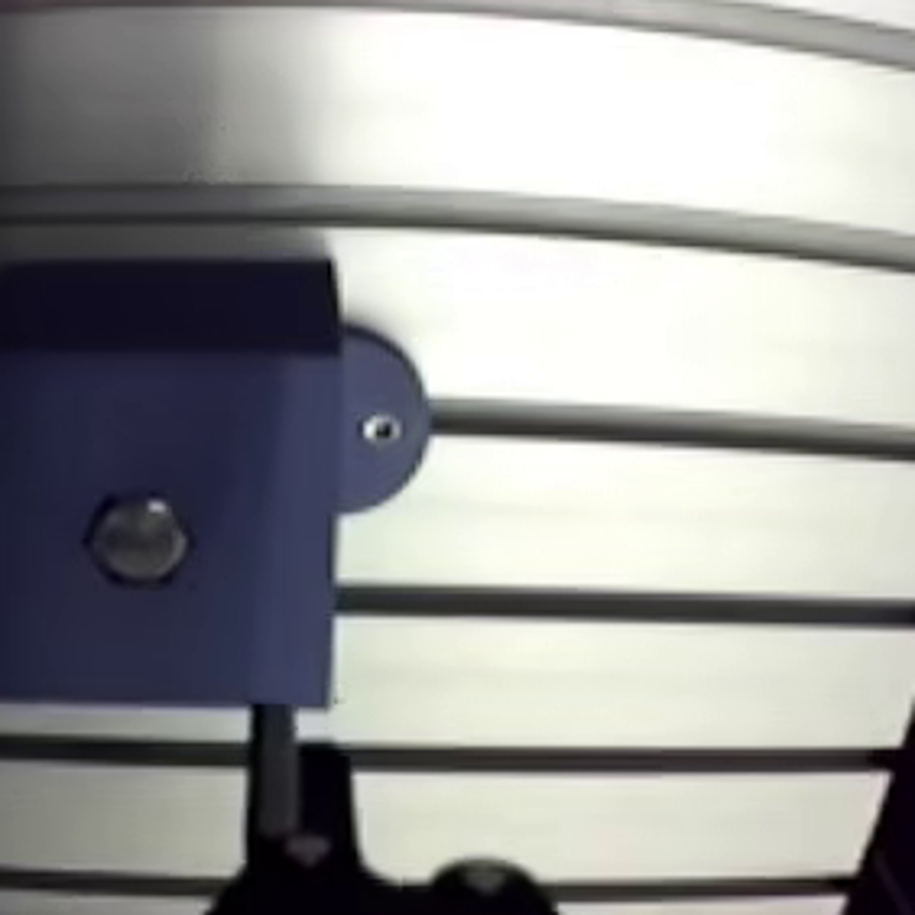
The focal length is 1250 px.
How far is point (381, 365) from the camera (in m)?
0.28
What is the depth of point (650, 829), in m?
0.35
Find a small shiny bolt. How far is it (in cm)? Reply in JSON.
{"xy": [134, 536], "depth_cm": 22.9}
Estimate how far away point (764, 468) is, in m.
0.29
